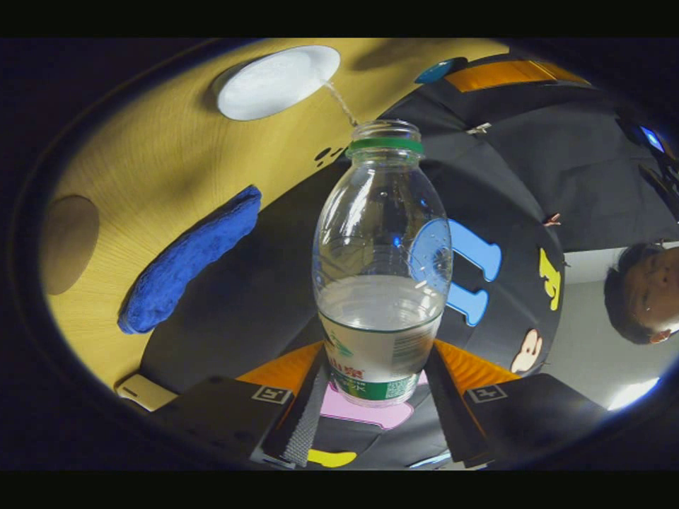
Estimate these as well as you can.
[request] Can you estimate how far the point at (460, 377) is from the point at (366, 179), in mm?
[reply] 109 mm
[request] The point at (476, 408) or the point at (366, 179): which one is nearer the camera?
[reply] The point at (476, 408)
[request] How far is the point at (428, 295) from me, looking through this camera, in mm?
[reply] 89 mm
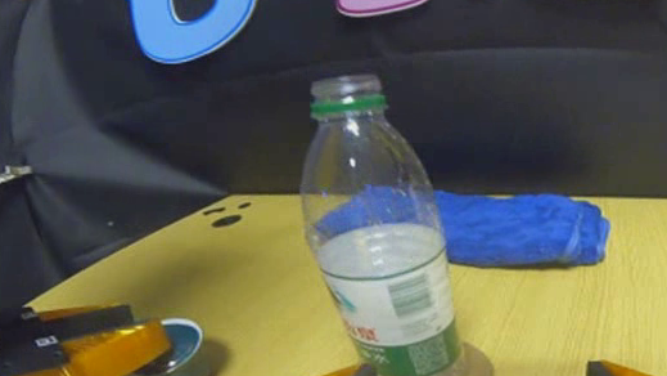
[request] Can you estimate how far the point at (118, 242) is from the point at (120, 336), in mm?
[reply] 694 mm
[request] The point at (355, 117) or the point at (120, 336): which one is nearer the camera?
[reply] The point at (355, 117)
[request] How far is the point at (450, 184) from me, looking through this camera, in mm?
[reply] 631 mm
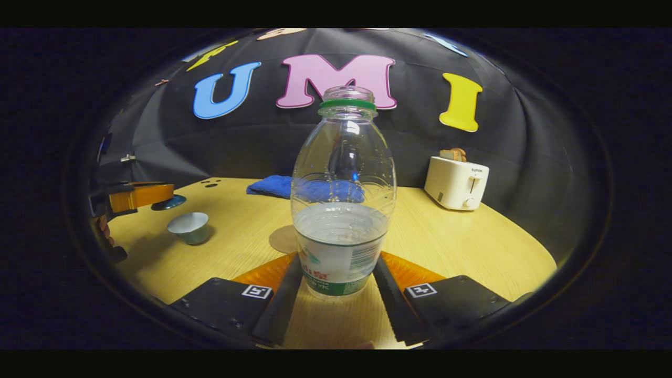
[request] Can you estimate how far the point at (369, 135) is from the point at (337, 292), in mm?
[reply] 127 mm
[request] The point at (369, 135) or the point at (390, 266): which one is nearer the camera?
[reply] The point at (369, 135)
[request] How far is the point at (328, 80) from me, looking through this camera, in mm?
[reply] 492 mm
